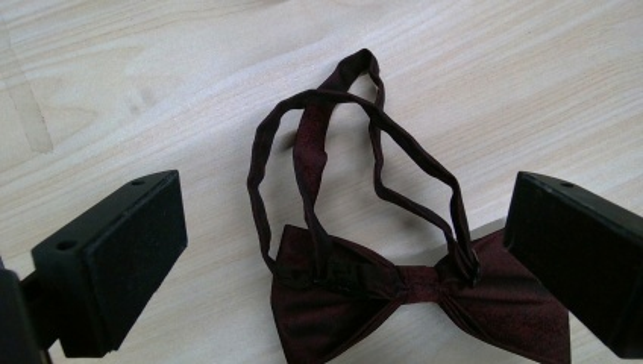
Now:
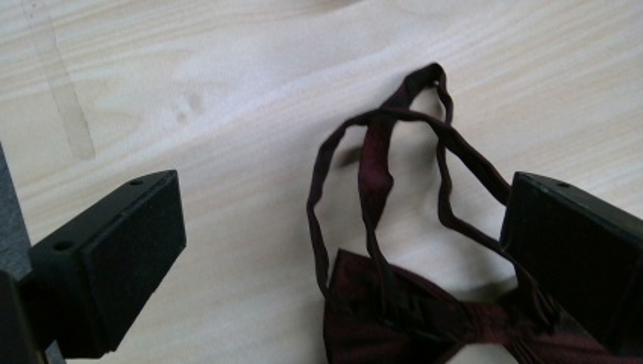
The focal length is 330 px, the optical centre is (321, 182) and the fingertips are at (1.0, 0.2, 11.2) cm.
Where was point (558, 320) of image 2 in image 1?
[476, 274]
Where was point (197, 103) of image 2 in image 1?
[149, 96]
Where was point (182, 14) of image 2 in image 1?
[132, 13]
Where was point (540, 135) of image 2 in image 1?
[469, 112]
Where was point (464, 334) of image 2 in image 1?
[397, 293]
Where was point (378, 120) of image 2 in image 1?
[314, 102]
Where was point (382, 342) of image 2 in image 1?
[325, 305]
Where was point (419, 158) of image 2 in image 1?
[357, 139]
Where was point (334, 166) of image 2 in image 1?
[278, 148]
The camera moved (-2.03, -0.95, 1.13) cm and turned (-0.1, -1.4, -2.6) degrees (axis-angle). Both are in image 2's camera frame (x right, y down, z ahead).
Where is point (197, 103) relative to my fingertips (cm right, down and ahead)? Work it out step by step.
Same point in image 1: (149, 96)
Lens distortion: small
Corrected for the turn = (149, 96) rotated by (0.1, 1.4, 2.6) degrees = (163, 89)
Disparity in x = 163 − 197 = -34 px
Pixels from centre = 163 − 321 = -158 px
Depth = (focal length × move right − pixels from centre × move ahead) / disparity = (330 × (-2.03) − (-158) × 1.13) / (-34) = (-669.9 − (-178.54)) / (-34) = -491.36 / (-34) = 14.5 cm
Right of the camera = (x − centre x) × depth / focal length = (197 − 321) × 14.5 / 330 = -5.4 cm
Down from the camera = (y − centre y) × depth / focal length = (103 − 182) × 14.5 / 330 = -3.5 cm
Offset = (right, down, depth) − fingertips = (-5.4, -3.5, 14.5) − (1.0, 0.2, 11.2) = (-6.4, -3.7, 3.3) cm
If I closed now, would that point be between the fingertips? no
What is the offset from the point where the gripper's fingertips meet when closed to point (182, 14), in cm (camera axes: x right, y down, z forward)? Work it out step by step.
Same point in image 1: (132, 13)
Lens distortion: small
Corrected for the turn = (132, 13) rotated by (0.1, 1.4, 2.6) degrees = (150, 6)
Disparity in x = 150 − 182 = -32 px
Pixels from centre = 150 − 321 = -171 px
Depth = (focal length × move right − pixels from centre × move ahead) / disparity = (330 × (-2.03) − (-171) × 1.13) / (-32) = (-669.9 − (-193.23)) / (-32) = -476.67 / (-32) = 14.9 cm
Right of the camera = (x − centre x) × depth / focal length = (182 − 321) × 14.9 / 330 = -6.3 cm
Down from the camera = (y − centre y) × depth / focal length = (14 − 182) × 14.9 / 330 = -7.6 cm
Offset = (right, down, depth) − fingertips = (-6.3, -7.6, 14.9) − (1.0, 0.2, 11.2) = (-7.3, -7.8, 3.7) cm
If I closed now, would that point be between the fingertips? no
